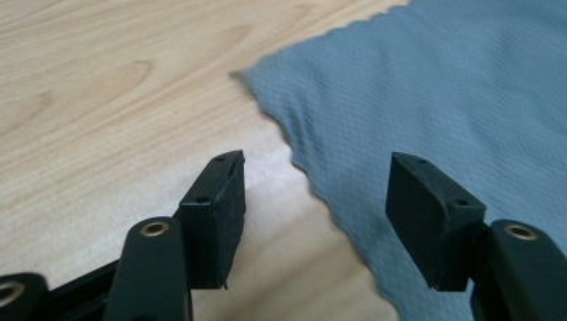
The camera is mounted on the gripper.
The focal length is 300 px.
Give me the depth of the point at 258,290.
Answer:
approx. 9.9 centimeters
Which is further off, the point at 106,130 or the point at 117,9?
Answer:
the point at 117,9
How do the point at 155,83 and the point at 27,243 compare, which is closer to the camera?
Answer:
the point at 27,243
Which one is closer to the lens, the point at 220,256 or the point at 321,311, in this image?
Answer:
the point at 220,256
